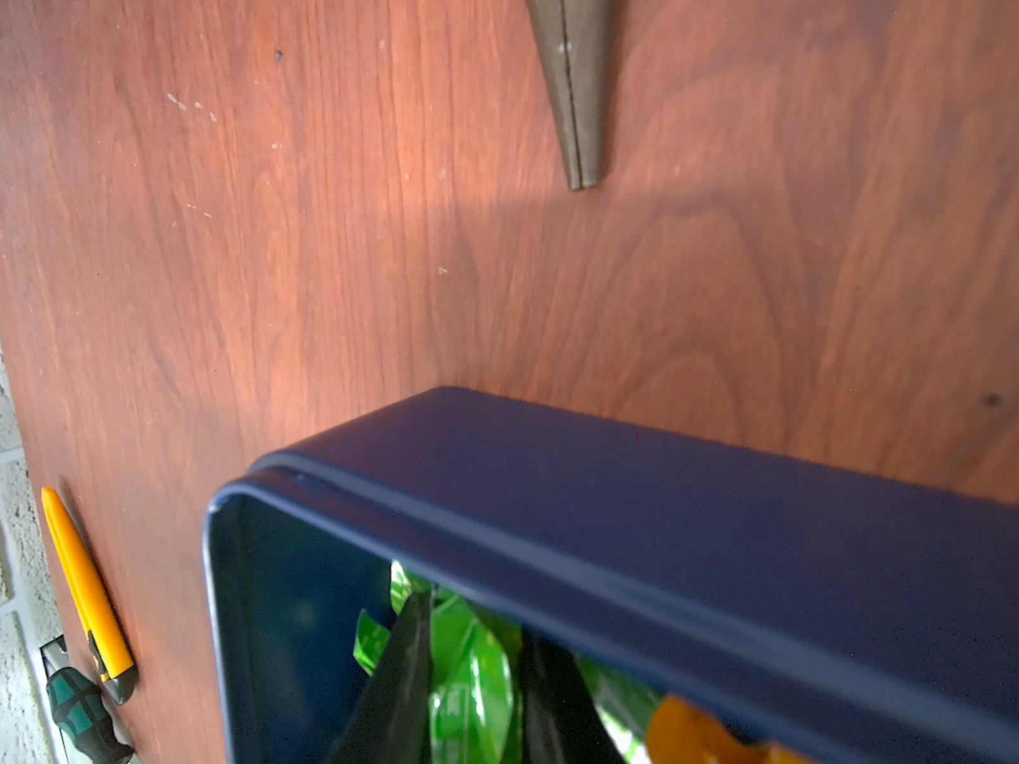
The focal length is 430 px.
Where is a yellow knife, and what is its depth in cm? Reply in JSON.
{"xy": [85, 589], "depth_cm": 30.0}
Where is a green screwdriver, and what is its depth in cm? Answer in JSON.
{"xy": [85, 714], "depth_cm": 35.6}
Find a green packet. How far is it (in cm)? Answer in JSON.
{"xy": [476, 668], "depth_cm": 7.4}
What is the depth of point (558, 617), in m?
0.046
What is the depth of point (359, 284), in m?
0.127
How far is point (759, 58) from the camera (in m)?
0.072
